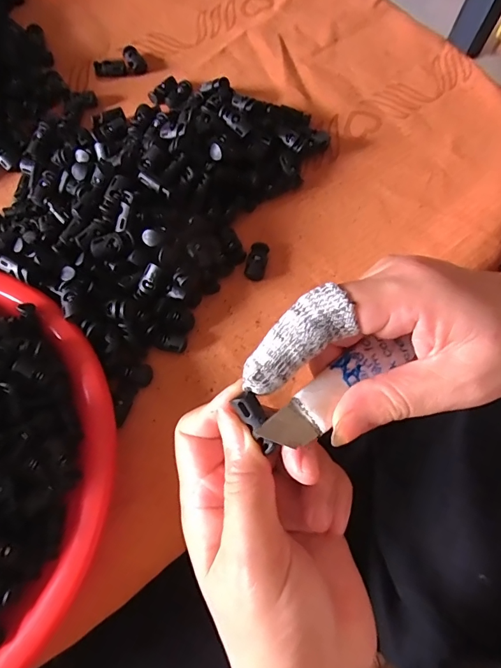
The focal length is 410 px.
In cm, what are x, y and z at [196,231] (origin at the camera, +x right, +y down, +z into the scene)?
(-3.7, -7.1, 28.4)

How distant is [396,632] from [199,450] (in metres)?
0.18

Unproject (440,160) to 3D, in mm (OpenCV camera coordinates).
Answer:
(159, -144, 344)

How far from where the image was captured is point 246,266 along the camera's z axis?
294 millimetres

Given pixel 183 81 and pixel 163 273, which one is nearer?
pixel 163 273

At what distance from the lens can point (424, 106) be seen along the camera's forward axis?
36.5cm

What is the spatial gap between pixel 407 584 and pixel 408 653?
1.37 inches

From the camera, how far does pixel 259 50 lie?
382 millimetres

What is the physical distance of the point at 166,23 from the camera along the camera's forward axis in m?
0.39

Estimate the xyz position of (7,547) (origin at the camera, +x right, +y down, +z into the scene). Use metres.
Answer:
(-0.121, 0.106, 0.206)

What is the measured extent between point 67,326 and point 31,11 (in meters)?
0.35

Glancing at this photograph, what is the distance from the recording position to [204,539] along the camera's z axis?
0.17m

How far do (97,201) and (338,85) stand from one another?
0.25m

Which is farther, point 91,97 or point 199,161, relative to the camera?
point 91,97

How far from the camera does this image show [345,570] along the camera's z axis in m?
0.18

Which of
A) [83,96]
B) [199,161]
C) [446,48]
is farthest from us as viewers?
[446,48]

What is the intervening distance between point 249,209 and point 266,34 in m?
0.20

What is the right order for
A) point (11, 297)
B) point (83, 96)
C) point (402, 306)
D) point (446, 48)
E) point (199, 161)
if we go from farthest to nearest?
point (446, 48)
point (83, 96)
point (199, 161)
point (11, 297)
point (402, 306)

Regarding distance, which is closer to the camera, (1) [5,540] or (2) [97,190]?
(1) [5,540]

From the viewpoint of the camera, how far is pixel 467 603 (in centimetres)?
23.1

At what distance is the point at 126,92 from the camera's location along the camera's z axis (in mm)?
361

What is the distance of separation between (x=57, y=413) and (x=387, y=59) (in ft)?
1.36

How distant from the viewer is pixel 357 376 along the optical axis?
0.18 meters
